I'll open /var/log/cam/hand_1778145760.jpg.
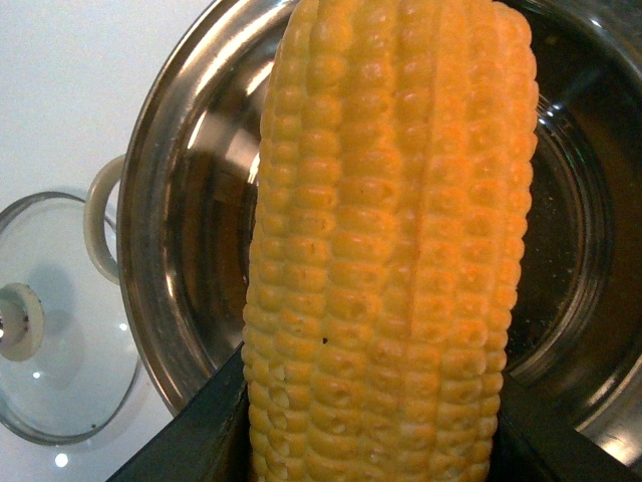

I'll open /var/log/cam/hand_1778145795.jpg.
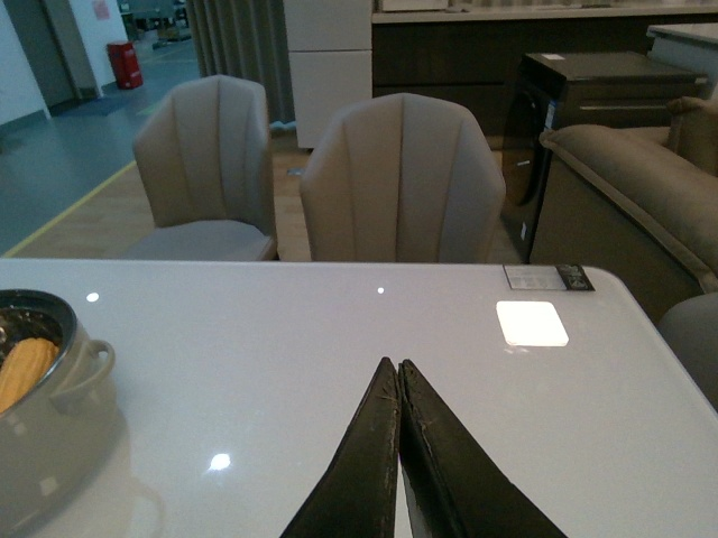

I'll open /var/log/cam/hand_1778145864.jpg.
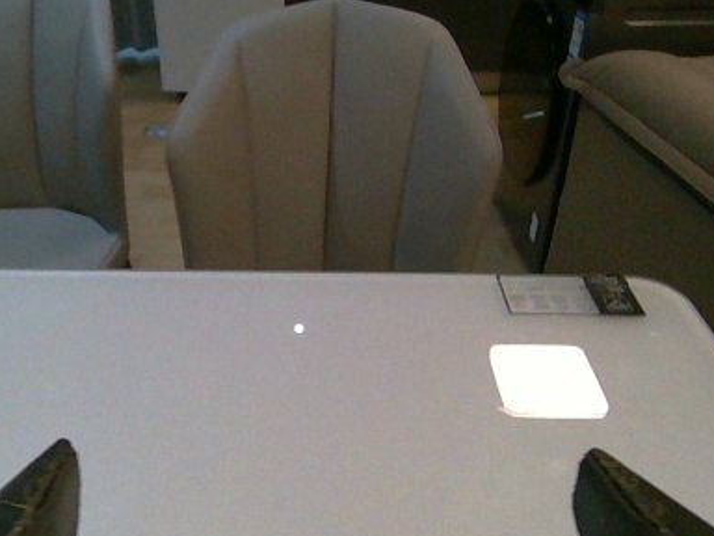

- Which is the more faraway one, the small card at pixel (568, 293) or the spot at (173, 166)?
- The spot at (173, 166) is further away.
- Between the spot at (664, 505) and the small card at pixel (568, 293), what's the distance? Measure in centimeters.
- Looks like 75.8 cm.
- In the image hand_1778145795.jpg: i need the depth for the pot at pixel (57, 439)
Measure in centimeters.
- It's 39.3 cm away.
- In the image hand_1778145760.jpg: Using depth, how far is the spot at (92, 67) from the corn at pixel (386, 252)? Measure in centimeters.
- It's about 41.3 cm.
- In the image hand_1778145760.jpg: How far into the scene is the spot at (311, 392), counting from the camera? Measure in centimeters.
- It's about 6.3 cm away.
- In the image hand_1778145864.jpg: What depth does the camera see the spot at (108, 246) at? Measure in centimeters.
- Somewhere near 137.9 cm.
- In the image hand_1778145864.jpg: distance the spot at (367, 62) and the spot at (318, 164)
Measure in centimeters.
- Looks like 15.2 cm.
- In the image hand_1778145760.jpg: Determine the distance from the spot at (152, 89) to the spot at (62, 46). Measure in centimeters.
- Approximately 28.5 cm.
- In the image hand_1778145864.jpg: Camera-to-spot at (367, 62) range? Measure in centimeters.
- Maybe 102.9 cm.
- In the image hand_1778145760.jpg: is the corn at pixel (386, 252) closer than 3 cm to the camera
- No
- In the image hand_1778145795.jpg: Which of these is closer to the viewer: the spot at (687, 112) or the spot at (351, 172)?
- The spot at (351, 172) is closest.
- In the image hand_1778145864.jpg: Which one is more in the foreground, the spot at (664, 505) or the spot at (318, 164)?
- Should be the spot at (664, 505).
